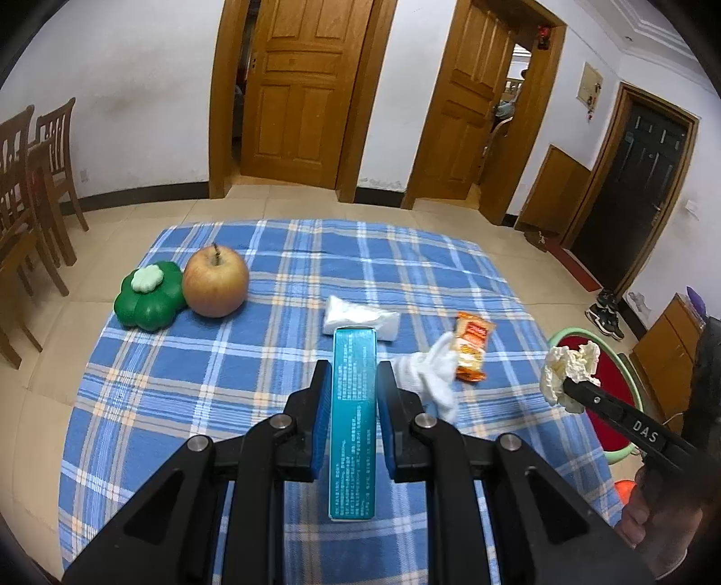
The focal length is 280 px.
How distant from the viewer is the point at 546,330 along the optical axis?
4.006ft

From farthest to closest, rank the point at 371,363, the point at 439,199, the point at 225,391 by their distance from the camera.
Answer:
the point at 439,199 → the point at 225,391 → the point at 371,363

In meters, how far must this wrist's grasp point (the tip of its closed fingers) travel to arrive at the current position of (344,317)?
0.126

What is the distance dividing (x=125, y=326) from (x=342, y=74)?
1.873 m

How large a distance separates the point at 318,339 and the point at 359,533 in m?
0.174

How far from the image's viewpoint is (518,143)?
169.2 cm

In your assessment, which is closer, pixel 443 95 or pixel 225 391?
pixel 225 391

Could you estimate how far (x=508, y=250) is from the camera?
1.810 m

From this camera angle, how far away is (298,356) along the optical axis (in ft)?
0.786

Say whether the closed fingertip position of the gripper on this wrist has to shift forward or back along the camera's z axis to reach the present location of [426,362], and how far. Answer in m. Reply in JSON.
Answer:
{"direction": "forward", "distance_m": 0.069}

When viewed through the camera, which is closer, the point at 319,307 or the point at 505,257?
the point at 319,307

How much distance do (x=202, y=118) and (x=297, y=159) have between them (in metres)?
0.779

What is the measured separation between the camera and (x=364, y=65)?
1230mm

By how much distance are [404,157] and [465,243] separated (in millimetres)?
1451

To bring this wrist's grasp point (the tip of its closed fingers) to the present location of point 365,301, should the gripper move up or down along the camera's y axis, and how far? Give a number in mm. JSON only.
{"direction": "up", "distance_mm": 31}

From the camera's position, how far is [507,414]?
226 millimetres

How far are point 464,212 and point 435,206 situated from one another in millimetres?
288

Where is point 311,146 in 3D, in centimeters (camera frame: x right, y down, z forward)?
(-32.2, -106.4, 173.2)

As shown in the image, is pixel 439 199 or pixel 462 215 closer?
pixel 462 215

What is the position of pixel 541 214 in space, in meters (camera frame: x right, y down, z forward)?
(1.732, -0.778, 2.099)

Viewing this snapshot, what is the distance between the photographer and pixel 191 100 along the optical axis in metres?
1.087

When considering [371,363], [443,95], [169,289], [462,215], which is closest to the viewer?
[371,363]

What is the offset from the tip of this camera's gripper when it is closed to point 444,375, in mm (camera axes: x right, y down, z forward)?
(65, 23, 62)

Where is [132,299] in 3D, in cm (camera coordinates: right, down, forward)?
(-22.4, 0.2, 20.9)

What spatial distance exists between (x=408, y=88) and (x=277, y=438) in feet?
5.987

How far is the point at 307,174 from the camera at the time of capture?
1.872 meters

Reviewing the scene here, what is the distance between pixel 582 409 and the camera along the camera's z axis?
157 millimetres
